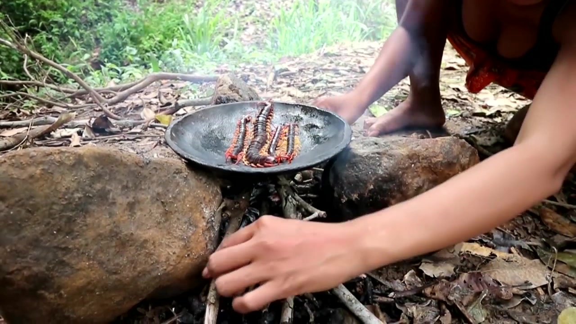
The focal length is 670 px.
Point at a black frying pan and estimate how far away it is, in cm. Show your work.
Location: (220, 128)
Edges: (165, 135), (350, 135)
Size in the image = 350 - 165 = 185 px
True size: about 28.0 cm
Distance = focal length * true size / size in the image = 670 * 28.0 / 185 = 101.4 cm
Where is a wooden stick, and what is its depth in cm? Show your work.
Location: (355, 305)
Edges: (335, 287), (385, 323)
Size in the image = sqrt((385 - 335)^2 + (323 - 287)^2) = 62 px
True size: about 7.4 cm
Distance = focal length * true size / size in the image = 670 * 7.4 / 62 = 80.0 cm
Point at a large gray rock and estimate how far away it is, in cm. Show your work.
Location: (390, 172)
Edges: (323, 191), (473, 147)
Size in the image = sqrt((473 - 323)^2 + (191 - 147)^2) = 156 px
True size: about 21.7 cm
Distance = focal length * true size / size in the image = 670 * 21.7 / 156 = 93.2 cm
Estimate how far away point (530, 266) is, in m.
0.94
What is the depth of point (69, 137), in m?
1.29
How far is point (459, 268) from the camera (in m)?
0.93
